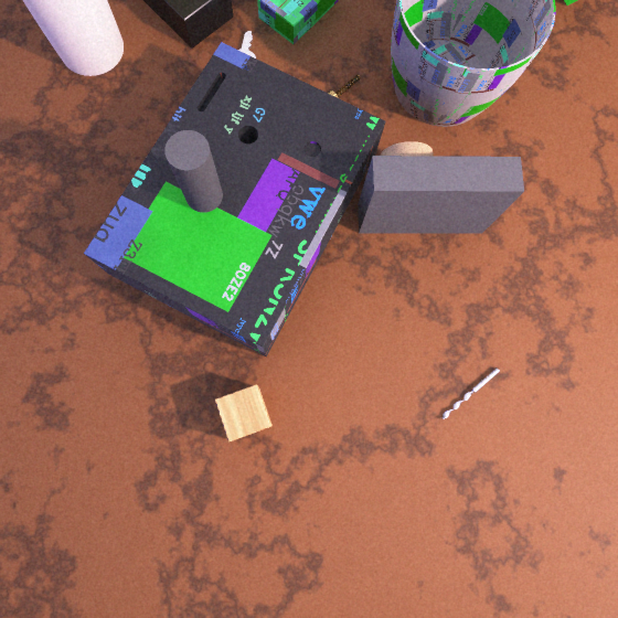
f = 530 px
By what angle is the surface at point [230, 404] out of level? Approx. 0 degrees.
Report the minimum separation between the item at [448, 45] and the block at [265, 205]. Approx. 4.0 cm.
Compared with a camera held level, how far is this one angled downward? Approx. 77 degrees.
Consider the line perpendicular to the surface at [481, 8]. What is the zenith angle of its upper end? Approx. 80 degrees.
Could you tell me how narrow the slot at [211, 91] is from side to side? Approx. 0.6 cm.
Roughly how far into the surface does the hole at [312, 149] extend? Approx. 0.3 cm.
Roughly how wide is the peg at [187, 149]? Approx. 2.7 cm.
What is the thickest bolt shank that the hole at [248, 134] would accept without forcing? Approx. 1.5 cm.
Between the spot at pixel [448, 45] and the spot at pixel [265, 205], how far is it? Approx. 24.6 cm.
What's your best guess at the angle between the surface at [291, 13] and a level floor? Approx. 0 degrees.
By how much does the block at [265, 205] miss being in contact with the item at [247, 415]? Approx. 2.4 cm.
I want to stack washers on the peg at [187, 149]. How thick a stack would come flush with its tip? Approx. 6.5 cm.
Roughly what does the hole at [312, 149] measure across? Approx. 1.3 cm.
